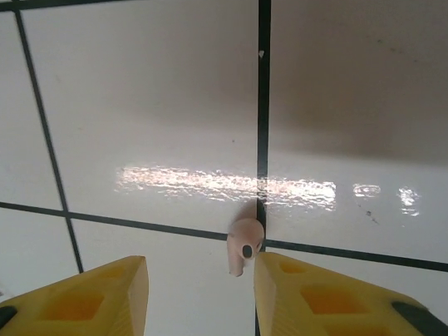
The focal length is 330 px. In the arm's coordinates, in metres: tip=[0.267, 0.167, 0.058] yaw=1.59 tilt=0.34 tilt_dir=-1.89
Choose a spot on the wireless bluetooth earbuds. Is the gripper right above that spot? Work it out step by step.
Wireless bluetooth earbuds: at (245, 245)
Where the gripper would land: (235, 195)
Offset right in the picture ~ 0.008 m
Offset up in the picture ~ -0.013 m
Picture right, in the arm's axes = (cos(yaw), sin(yaw)) = (cos(1.59), sin(1.59)) = (-0.019, 1.000)
Picture up, in the arm's axes = (-sin(yaw), cos(yaw)) = (-1.000, -0.019)
Move = offset right * picture right + offset up * picture up = 0.008 * (-0.019, 1.000) + (-0.013) * (-1.000, -0.019) = (0.013, 0.008) m
Target = tip + move = (0.267, 0.167) + (0.013, 0.008) = (0.280, 0.175) m
Length of the move = sqrt(0.013**2 + 0.008**2) = 0.015 m
Lined up (within 0.02 m)? 0.015 < 0.02, so yes
